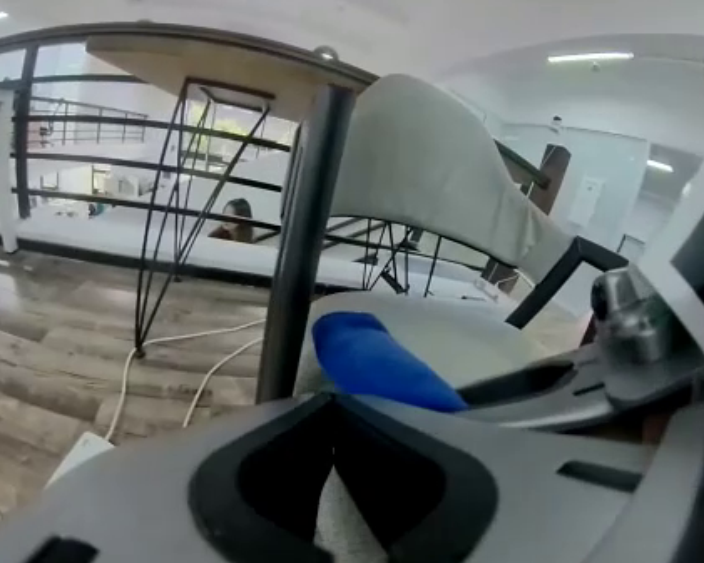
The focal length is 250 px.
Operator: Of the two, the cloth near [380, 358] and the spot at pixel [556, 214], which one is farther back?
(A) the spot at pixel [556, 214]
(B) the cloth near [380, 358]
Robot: (A) the spot at pixel [556, 214]
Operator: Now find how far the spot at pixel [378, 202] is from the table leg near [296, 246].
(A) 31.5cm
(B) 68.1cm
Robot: (A) 31.5cm
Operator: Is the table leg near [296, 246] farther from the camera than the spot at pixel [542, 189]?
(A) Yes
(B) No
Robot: (B) No
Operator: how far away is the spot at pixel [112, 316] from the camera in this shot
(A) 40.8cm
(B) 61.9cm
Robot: (B) 61.9cm
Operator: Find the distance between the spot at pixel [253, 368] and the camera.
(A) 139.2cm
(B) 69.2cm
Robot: (B) 69.2cm
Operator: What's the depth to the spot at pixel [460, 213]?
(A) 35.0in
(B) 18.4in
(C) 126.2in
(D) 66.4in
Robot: (B) 18.4in
